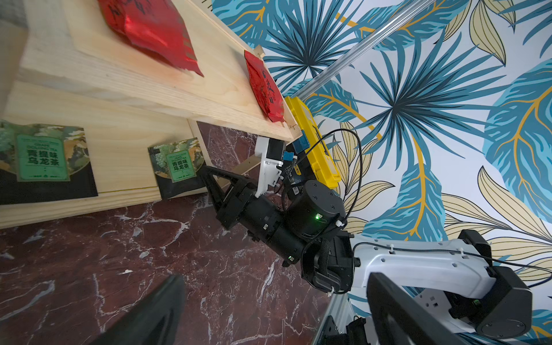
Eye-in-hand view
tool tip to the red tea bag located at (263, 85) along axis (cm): 23.1
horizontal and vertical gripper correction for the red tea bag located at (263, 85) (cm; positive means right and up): (-1.7, 6.7)
